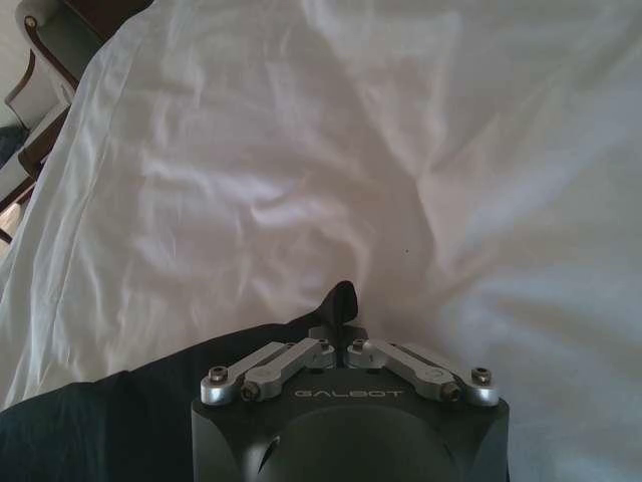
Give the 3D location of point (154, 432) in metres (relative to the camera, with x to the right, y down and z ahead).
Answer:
(-0.108, 0.126, 0.260)

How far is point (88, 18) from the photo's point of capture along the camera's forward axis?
8.122 ft

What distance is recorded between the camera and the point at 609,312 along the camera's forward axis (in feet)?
0.48

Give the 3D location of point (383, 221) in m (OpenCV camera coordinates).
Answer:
(0.044, -0.015, 0.256)

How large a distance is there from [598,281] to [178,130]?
479 millimetres

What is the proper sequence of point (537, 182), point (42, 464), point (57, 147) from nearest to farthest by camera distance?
point (537, 182) → point (42, 464) → point (57, 147)

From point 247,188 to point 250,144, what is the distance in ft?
0.18

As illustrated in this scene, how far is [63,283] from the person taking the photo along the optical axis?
460mm

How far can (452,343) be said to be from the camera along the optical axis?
185 millimetres

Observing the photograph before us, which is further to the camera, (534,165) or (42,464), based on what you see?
(42,464)

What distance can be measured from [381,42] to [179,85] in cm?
37.2

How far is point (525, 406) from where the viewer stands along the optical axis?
15.2 centimetres

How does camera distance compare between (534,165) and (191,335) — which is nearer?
(534,165)

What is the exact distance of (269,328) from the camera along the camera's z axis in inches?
9.89

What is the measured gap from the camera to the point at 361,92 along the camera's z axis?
0.34 m

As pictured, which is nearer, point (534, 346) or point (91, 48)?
point (534, 346)

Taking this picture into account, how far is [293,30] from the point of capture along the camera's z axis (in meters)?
0.46

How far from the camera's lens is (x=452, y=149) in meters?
0.25

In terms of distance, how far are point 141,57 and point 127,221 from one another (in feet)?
1.83

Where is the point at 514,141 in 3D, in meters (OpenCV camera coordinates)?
(0.109, -0.057, 0.216)

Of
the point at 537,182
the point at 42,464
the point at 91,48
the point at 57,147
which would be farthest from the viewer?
the point at 91,48

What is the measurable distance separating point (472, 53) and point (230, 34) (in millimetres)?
418

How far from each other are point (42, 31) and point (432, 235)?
117.04 inches
